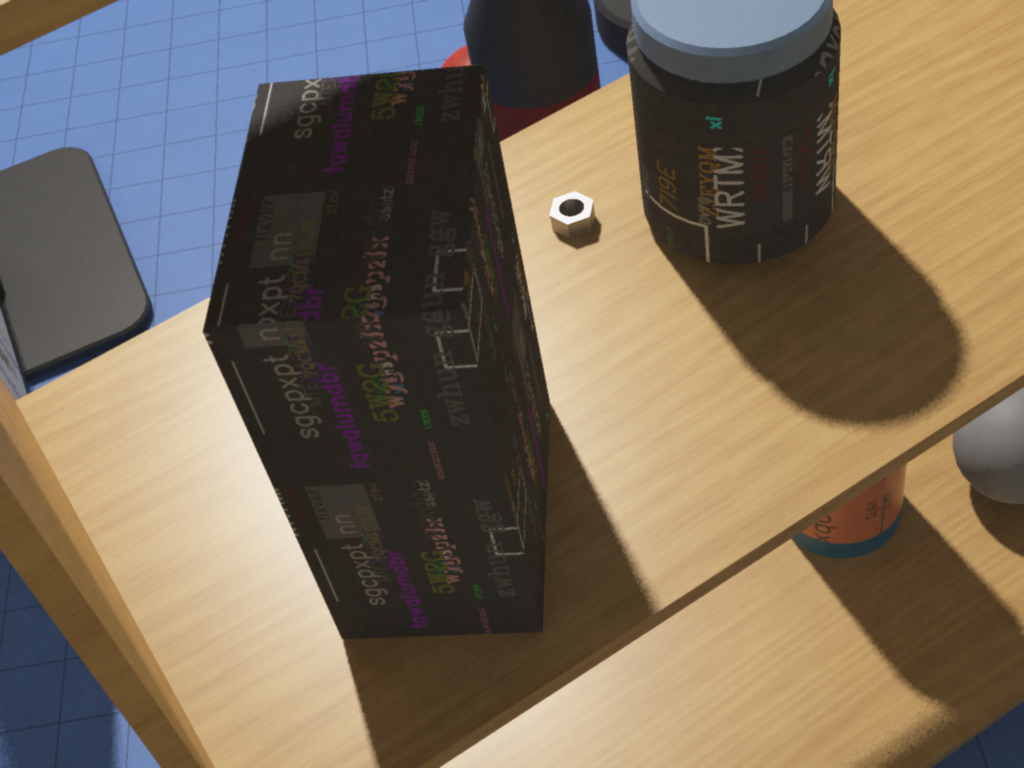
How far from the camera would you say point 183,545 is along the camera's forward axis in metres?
0.526

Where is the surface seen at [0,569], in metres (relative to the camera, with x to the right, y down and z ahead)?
(-0.311, 0.113, 0.908)

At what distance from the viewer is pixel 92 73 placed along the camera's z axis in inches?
47.93

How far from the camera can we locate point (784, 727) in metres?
0.763

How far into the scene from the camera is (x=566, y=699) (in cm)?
79.0

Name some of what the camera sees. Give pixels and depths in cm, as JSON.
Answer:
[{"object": "box", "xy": [390, 350], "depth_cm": 37.7}]

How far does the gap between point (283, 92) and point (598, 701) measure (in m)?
0.451

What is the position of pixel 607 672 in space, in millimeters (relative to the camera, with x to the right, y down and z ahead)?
(51, 154, 797)

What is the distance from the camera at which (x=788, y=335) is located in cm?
54.8

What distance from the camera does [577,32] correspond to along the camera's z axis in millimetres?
857

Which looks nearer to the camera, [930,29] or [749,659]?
[930,29]

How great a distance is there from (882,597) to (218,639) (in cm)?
42.5

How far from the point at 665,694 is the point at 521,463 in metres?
0.366

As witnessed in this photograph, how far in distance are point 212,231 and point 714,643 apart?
0.494 metres

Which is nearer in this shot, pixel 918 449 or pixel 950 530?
pixel 918 449

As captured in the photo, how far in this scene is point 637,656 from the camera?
800 millimetres

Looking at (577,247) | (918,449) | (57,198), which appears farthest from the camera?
(57,198)

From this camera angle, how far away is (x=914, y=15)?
2.143 feet
